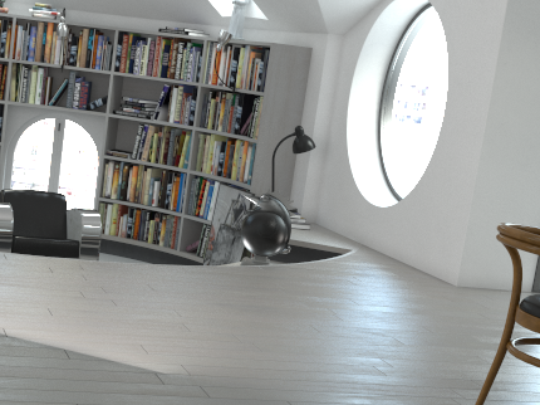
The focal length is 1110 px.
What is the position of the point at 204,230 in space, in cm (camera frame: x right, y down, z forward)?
(-57, 25, 971)

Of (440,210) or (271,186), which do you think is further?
(271,186)

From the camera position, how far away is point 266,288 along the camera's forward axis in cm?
598

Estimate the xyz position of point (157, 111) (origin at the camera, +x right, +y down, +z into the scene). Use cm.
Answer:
(-101, -82, 1000)

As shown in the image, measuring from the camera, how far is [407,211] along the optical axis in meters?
7.61

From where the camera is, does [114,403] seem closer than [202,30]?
Yes

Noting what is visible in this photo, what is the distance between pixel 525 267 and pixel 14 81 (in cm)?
513

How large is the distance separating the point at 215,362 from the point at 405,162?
1990cm

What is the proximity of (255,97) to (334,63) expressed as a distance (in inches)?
35.0

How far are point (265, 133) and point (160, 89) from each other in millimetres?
1658

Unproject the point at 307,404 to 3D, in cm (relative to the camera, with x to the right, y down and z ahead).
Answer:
(13, 71, 395)

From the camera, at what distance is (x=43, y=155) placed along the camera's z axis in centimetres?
3435

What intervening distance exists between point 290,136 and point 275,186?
0.69 m

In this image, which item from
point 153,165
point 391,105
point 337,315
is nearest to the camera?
point 337,315

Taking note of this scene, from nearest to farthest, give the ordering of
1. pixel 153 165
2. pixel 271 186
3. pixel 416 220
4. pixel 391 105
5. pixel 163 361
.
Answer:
pixel 163 361 → pixel 416 220 → pixel 271 186 → pixel 153 165 → pixel 391 105

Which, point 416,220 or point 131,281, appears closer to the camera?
point 131,281

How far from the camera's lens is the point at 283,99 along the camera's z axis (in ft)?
29.7

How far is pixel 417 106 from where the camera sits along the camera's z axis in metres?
33.2

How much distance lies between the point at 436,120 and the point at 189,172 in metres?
24.0

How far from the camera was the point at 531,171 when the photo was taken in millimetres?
6984

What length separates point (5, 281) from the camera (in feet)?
17.1

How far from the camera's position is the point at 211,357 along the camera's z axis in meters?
4.38

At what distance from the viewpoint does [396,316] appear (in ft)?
18.8
